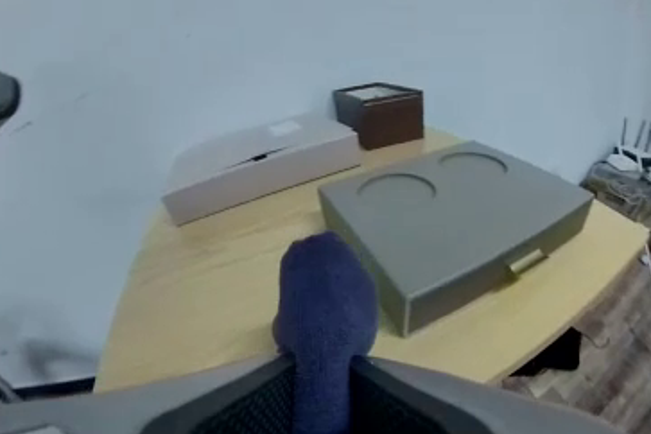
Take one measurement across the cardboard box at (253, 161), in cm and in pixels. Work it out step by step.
Physical span ≈ 30.5 cm
Opposite edges: (165, 191), (351, 130)
Span in pixels = √((351 − 165)² + (191 − 130)²) = 196 px
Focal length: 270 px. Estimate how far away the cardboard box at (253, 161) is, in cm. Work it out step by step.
Depth = focal length × physical span ÷ span in pixels = 270 × 30.5 ÷ 196 = 42.0 cm
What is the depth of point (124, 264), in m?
0.65
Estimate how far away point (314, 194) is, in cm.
40.5
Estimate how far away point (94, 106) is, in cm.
45.3
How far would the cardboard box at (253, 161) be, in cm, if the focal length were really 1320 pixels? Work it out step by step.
Depth = focal length × physical span ÷ span in pixels = 1320 × 30.5 ÷ 196 = 205.4 cm
